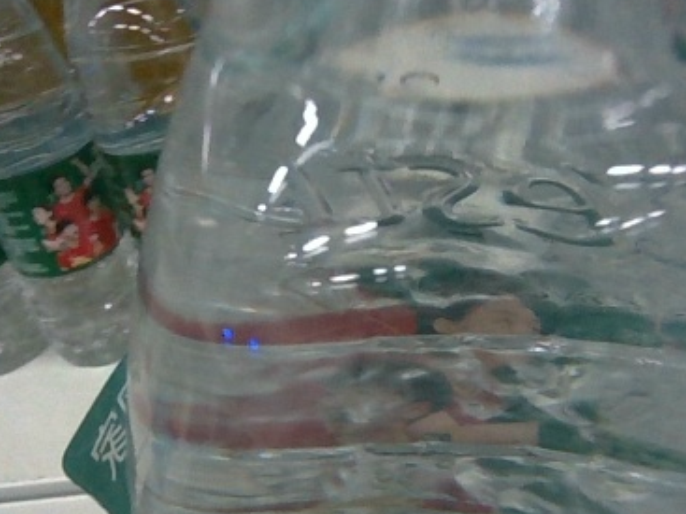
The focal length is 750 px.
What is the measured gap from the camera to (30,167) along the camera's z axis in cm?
34.2

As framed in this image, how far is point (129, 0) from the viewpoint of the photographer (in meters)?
0.327

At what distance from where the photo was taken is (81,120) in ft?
1.159

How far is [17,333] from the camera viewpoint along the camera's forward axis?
408mm

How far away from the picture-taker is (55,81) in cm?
34.2

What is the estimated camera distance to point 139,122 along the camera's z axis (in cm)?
33.5

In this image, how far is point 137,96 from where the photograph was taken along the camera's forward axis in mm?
332

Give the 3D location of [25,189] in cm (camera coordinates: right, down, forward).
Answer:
(-14.5, -3.0, 34.4)

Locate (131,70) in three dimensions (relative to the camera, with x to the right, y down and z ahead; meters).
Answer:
(-0.091, -0.079, 0.330)

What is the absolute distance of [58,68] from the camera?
1.125ft

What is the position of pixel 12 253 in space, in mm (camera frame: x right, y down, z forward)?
(-162, -1, 367)

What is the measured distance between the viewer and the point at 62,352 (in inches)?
16.13

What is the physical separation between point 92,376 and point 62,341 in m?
0.025
